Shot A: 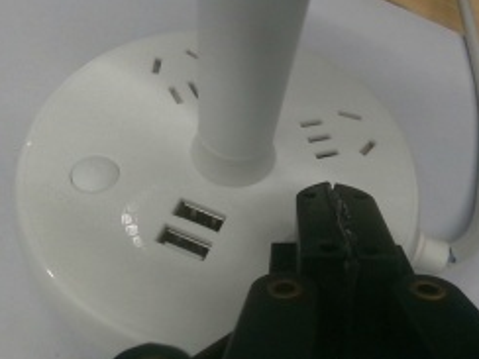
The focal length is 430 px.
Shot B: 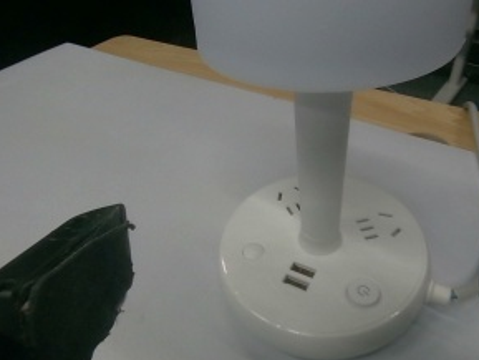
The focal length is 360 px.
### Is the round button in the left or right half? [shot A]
left

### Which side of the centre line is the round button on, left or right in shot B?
right

